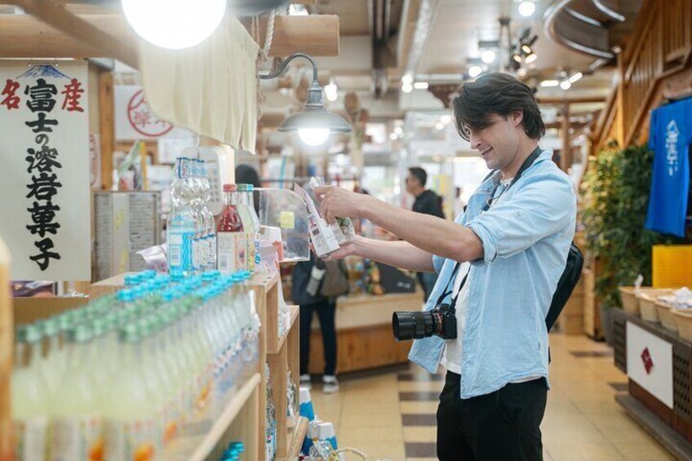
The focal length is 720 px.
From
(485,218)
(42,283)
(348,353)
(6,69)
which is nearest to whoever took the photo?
(485,218)

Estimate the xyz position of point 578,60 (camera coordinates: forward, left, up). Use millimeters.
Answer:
(9852, -3198, 2338)

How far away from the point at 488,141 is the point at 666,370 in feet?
10.3

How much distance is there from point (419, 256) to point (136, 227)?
2395 mm

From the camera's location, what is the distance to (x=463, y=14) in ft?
24.9

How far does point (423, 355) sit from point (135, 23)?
1564mm

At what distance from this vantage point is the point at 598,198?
760 centimetres

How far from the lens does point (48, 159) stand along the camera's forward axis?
2.74 m

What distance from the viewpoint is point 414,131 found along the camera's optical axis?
13953mm

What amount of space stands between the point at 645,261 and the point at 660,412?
2.41 m

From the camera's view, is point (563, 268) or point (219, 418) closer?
point (219, 418)

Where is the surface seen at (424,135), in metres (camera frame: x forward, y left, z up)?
(14.05, -1.55, 1.88)

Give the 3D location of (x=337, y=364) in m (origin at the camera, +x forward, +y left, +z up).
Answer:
(6.53, 0.08, -1.22)

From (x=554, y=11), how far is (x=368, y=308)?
132 inches

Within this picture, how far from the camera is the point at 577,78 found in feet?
34.2

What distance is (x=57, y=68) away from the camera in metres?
2.84

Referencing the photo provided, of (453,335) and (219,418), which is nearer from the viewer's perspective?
(219,418)

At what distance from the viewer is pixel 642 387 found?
523cm

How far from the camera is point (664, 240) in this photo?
272 inches

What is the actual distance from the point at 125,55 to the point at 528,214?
4.14 feet

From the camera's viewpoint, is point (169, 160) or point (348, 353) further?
point (169, 160)

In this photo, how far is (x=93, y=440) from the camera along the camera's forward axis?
1.11 meters

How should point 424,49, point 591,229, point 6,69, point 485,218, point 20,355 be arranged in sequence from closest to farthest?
point 20,355
point 485,218
point 6,69
point 591,229
point 424,49
